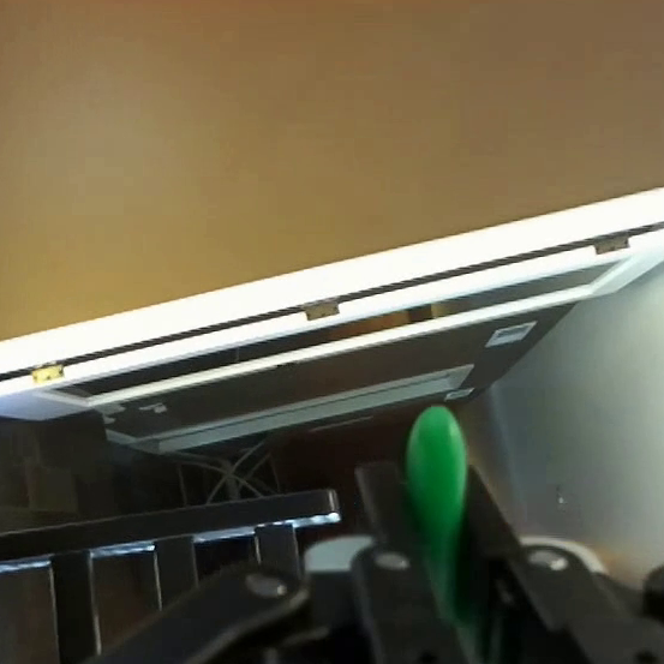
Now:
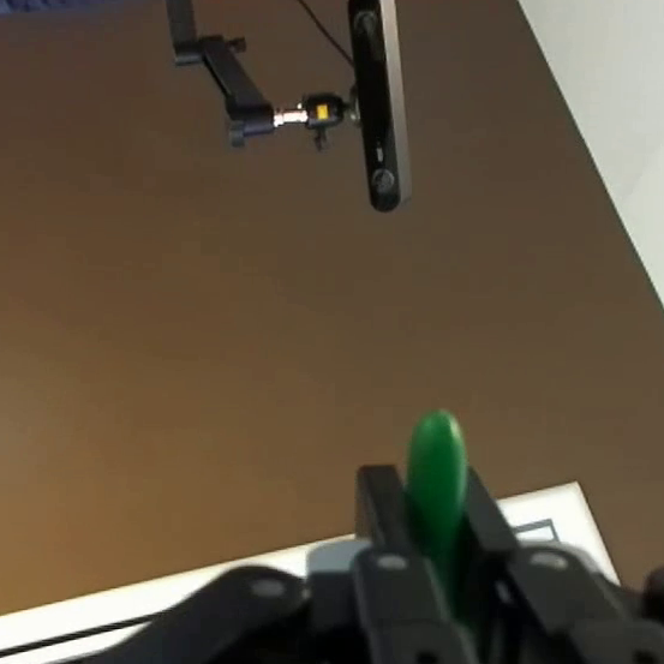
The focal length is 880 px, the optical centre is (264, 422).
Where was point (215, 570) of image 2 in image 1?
[341, 268]
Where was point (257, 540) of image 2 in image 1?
[384, 238]
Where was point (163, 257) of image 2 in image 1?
out of view
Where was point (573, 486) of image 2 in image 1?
out of view
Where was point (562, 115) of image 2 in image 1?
out of view
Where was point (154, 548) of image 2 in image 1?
[281, 245]
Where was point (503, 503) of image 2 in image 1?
[650, 197]
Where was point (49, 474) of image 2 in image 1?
[178, 172]
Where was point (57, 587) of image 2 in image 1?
[189, 283]
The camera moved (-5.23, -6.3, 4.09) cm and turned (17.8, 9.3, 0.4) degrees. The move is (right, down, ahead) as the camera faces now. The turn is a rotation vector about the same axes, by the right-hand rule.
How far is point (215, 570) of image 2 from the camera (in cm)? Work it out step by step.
In image 1: (341, 268)
Lens distortion: small
Corrected for the turn = (341, 268) rotated by (-17.8, -9.3, -0.4) degrees = (197, 544)
Disparity in y = 544 - 570 = -26 px
Pixels from centre = 544 - 422 = 122 px
Depth = (focal length * move down - pixels from centre * move ahead) / disparity = (880 * (-6.3) - 122 * 4.09) / (-26) = (-5544 - 498.98) / (-26) = -6042.98 / (-26) = 232.4 cm
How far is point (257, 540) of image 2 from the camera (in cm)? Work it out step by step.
In image 1: (384, 238)
Lens distortion: small
Corrected for the turn = (384, 238) rotated by (-17.8, -9.3, -0.4) degrees = (238, 515)
Disparity in y = 515 - 540 = -25 px
Pixels from centre = 515 - 422 = 93 px
Depth = (focal length * move down - pixels from centre * move ahead) / disparity = (880 * (-6.3) - 93 * 4.09) / (-25) = (-5544 - 380.37) / (-25) = -5924.37 / (-25) = 237.0 cm
